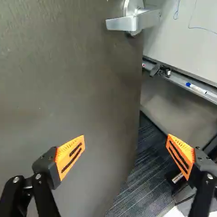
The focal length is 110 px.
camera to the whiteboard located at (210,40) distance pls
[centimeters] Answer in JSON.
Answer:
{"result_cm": 43.8}
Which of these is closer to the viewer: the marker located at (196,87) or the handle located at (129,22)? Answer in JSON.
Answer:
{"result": "handle"}
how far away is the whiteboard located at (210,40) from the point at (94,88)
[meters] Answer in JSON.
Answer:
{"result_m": 0.597}
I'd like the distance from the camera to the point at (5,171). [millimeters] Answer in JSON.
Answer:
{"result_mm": 180}
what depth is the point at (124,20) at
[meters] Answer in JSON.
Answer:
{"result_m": 0.190}
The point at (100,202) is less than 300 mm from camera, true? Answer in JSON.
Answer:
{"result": false}
